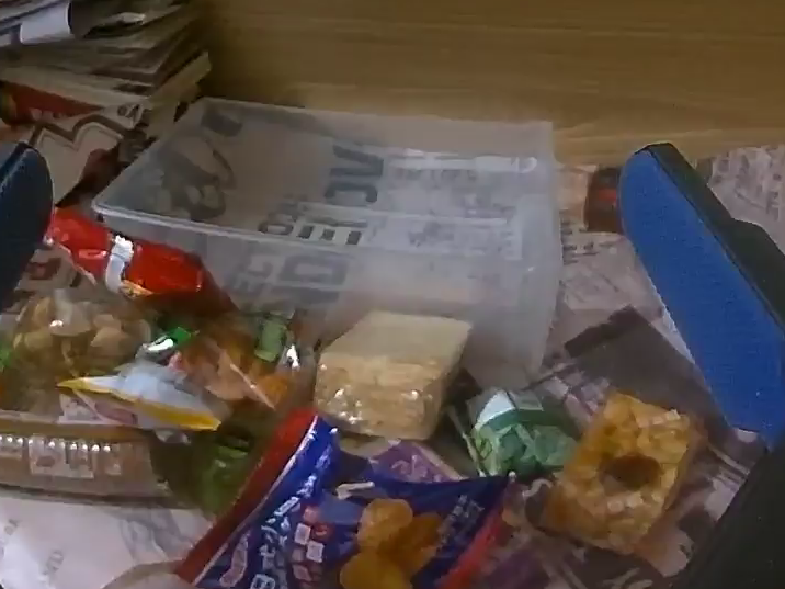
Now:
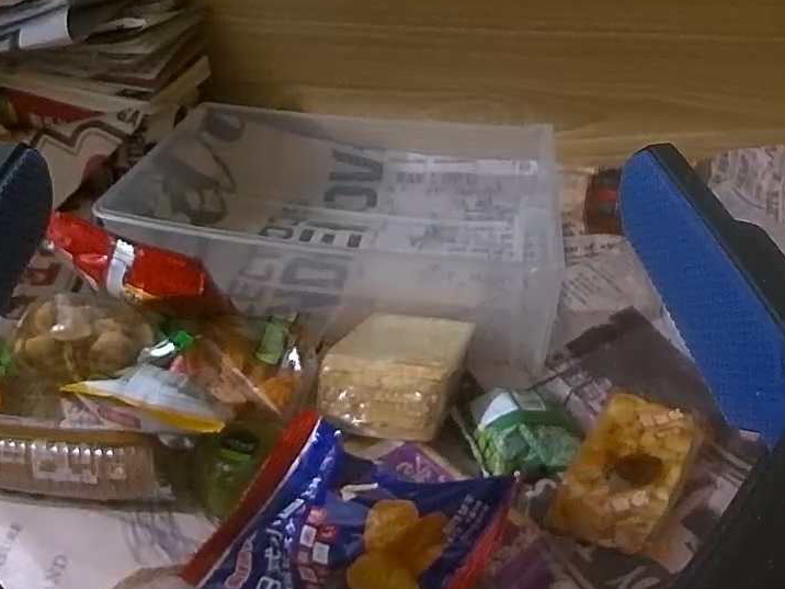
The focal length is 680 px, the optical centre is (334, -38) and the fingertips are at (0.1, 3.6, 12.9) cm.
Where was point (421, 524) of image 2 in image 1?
[415, 523]
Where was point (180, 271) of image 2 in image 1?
[178, 267]
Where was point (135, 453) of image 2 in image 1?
[132, 449]
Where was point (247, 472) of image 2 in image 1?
[243, 469]
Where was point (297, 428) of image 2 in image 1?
[293, 425]
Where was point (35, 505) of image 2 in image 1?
[33, 499]
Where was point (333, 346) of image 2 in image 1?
[331, 343]
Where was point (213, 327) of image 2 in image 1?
[210, 323]
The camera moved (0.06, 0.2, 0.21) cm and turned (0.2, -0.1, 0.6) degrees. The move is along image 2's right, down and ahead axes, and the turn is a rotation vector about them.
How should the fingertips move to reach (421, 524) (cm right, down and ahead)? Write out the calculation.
Same point in image 1: (415, 523)
Lens distortion: too large to triangulate
Depth: about 16.3 cm
Right of the camera: about 2.8 cm
Down from the camera: about 18.3 cm
From the fingertips = (right, down, depth) - fingertips = (2.8, 18.3, 16.3) - (0.1, 3.6, 12.9) = (2.7, 14.7, 3.4) cm
Between the fingers? no
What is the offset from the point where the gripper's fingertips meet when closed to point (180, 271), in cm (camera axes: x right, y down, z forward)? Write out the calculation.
Same point in image 1: (178, 267)
Lens distortion: too large to triangulate
Depth: about 26.5 cm
Right of the camera: about -6.6 cm
Down from the camera: about 13.3 cm
From the fingertips = (right, down, depth) - fingertips = (-6.6, 13.3, 26.5) - (0.1, 3.6, 12.9) = (-6.7, 9.7, 13.6) cm
Between the fingers? no
